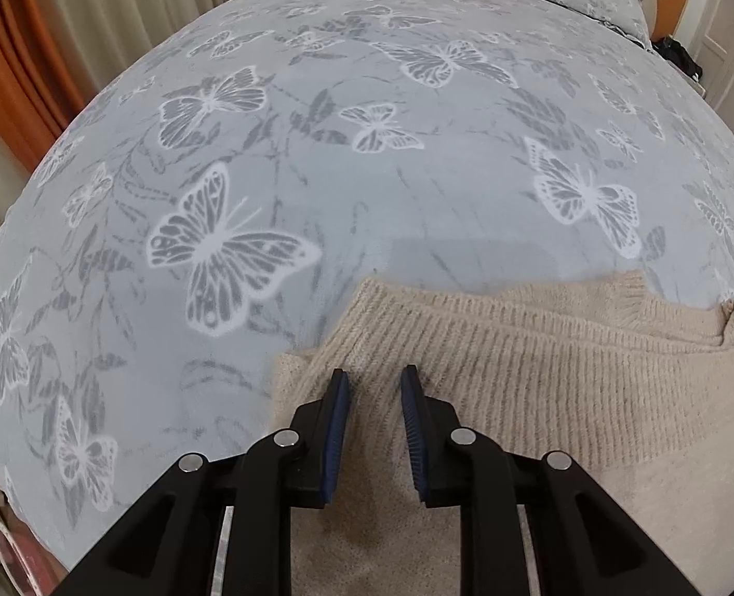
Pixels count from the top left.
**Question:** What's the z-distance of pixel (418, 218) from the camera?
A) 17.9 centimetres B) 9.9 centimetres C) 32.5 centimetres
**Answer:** A

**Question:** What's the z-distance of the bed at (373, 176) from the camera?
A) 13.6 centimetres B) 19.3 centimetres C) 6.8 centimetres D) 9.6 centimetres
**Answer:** B

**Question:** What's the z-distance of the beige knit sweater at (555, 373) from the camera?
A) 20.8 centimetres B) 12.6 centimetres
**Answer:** B

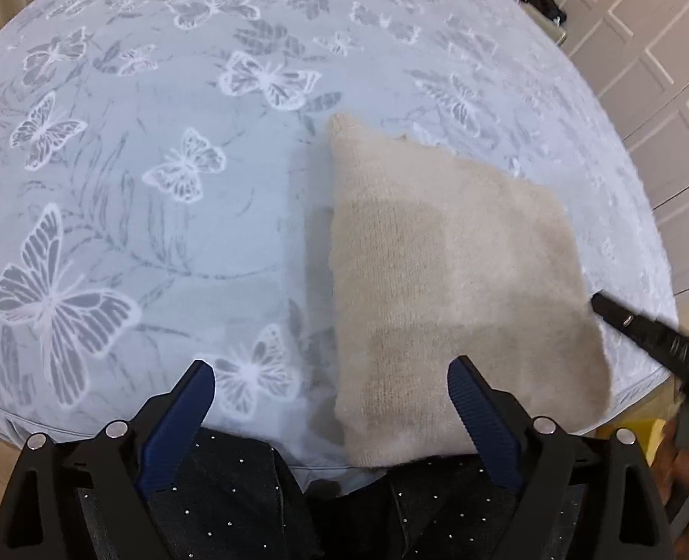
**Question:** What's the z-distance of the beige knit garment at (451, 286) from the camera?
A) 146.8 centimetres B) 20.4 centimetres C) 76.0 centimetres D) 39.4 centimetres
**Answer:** B

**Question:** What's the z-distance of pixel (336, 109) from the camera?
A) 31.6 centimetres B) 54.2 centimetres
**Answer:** A

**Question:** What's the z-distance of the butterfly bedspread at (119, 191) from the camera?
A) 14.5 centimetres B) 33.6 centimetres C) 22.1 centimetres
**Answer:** C

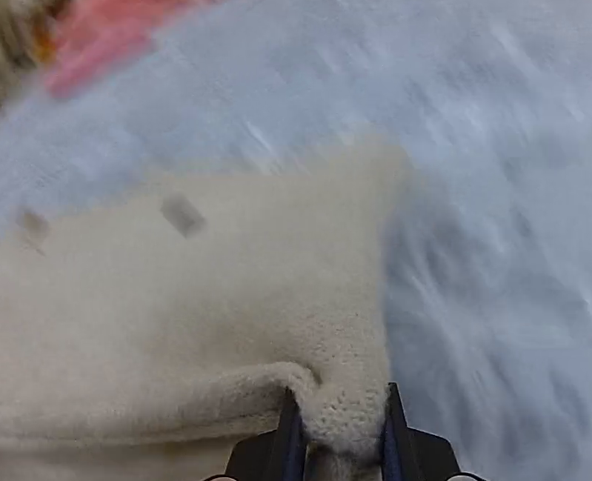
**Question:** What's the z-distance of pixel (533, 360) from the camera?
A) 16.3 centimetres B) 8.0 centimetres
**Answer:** A

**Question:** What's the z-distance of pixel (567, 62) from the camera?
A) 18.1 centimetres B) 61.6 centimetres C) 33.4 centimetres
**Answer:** C

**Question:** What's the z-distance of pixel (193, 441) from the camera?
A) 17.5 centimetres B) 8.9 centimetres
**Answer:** A

